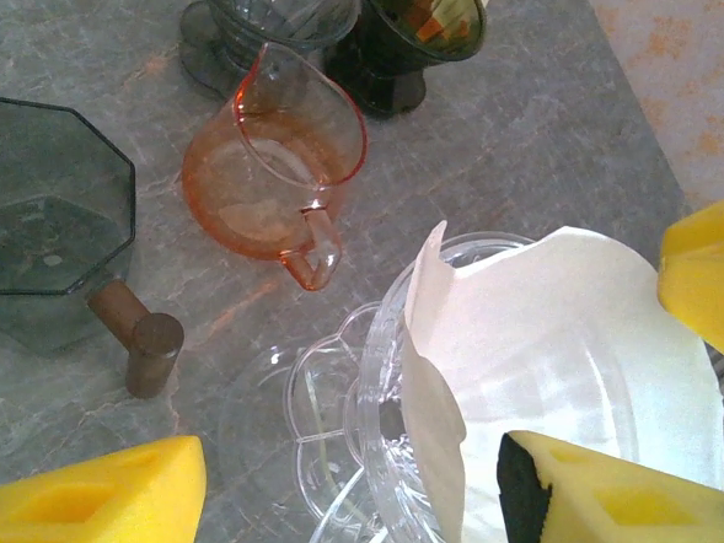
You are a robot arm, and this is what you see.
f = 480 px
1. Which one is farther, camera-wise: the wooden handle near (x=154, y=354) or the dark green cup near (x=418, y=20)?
dark green cup
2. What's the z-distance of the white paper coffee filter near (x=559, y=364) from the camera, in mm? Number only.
150
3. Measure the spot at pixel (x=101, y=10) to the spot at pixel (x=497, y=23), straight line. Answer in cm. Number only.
38.6
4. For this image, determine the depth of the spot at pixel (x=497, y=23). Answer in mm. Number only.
518
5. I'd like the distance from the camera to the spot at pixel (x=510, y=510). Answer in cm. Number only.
8.8
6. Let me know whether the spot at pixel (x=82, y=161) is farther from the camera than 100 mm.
yes
